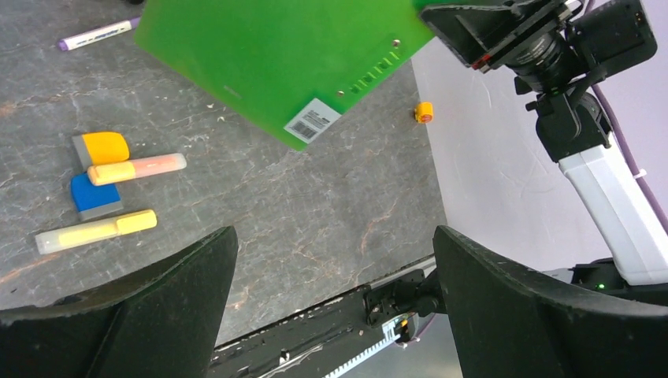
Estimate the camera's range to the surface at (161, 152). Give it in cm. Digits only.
46.8
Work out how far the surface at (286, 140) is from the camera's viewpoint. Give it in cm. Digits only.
46.8
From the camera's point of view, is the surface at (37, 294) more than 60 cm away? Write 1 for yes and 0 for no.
0
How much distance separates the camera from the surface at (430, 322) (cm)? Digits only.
79.5
